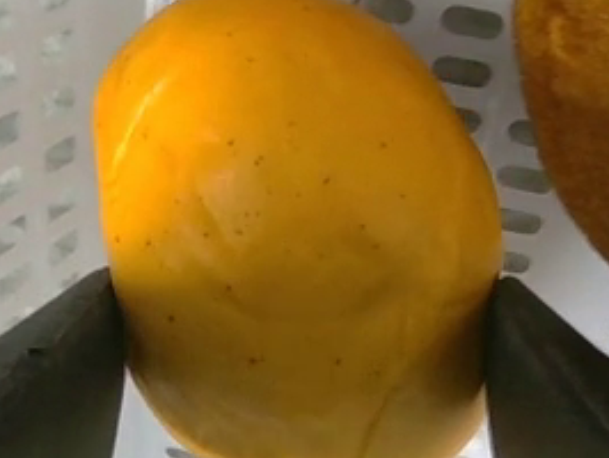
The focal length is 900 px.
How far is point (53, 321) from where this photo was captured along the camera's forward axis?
12.1 centimetres

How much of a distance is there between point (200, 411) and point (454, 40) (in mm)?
77

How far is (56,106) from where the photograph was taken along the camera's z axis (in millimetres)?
159

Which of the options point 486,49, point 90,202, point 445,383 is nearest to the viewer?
point 445,383

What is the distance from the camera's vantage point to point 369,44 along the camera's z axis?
0.13m

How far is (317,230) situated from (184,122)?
2.3cm

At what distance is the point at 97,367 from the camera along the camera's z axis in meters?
0.13

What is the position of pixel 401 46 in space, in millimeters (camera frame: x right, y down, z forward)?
(14, -27, 131)

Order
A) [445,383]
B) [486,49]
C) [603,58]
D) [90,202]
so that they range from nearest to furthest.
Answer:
1. [603,58]
2. [445,383]
3. [486,49]
4. [90,202]

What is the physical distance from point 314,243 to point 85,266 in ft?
0.26

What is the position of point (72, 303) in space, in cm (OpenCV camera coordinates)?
(-3.3, 1.0, 12.9)

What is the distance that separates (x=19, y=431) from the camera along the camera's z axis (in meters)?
0.10

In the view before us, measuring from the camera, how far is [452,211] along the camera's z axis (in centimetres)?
12.5

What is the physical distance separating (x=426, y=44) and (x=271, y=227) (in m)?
0.06

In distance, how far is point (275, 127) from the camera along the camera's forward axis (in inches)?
4.69

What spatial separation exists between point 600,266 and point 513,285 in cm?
4.8

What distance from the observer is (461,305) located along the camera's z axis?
129mm

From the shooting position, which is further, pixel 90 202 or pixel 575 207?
pixel 90 202

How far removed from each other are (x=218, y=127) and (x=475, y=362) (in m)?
0.05

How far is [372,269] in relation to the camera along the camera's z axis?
123 mm

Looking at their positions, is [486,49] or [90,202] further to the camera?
[90,202]

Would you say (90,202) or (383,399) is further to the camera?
(90,202)

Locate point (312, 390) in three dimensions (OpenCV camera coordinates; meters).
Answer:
(0.001, 0.023, 0.131)
